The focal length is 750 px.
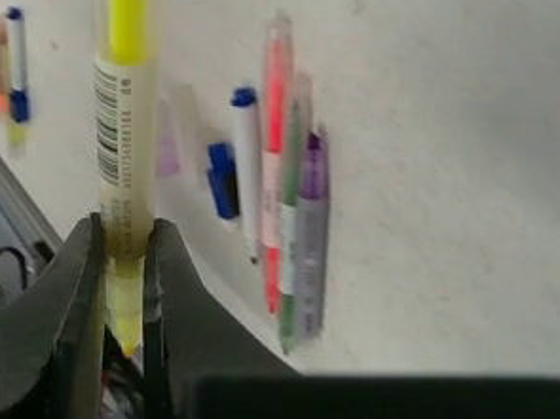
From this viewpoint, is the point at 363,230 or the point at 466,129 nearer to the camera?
the point at 466,129

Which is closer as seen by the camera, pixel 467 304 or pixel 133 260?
pixel 133 260

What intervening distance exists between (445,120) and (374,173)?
0.041 metres

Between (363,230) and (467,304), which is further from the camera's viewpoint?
(363,230)

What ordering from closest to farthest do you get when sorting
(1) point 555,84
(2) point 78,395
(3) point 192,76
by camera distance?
(2) point 78,395, (1) point 555,84, (3) point 192,76

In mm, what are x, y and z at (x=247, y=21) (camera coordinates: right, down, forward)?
(-12, -72, 281)

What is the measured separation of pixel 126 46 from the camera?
108 mm

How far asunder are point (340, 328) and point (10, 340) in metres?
0.245

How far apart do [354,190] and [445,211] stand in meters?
0.041

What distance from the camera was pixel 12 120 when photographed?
0.551 meters

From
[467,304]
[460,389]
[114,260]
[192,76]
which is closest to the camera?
[460,389]

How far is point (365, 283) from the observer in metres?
0.294

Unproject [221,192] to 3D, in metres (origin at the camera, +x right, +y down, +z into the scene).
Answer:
(-0.026, -0.008, 0.328)

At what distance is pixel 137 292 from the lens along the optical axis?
0.491 ft

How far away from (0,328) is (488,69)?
0.518 ft

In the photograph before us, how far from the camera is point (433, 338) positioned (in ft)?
0.901

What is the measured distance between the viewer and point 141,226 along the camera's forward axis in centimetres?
13.6

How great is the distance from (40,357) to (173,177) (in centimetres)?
31.1

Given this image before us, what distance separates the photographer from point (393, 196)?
260 millimetres

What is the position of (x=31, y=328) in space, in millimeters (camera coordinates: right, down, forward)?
(-31, 15, 89)

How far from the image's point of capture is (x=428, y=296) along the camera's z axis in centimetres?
26.8

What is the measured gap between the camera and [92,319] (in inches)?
4.81
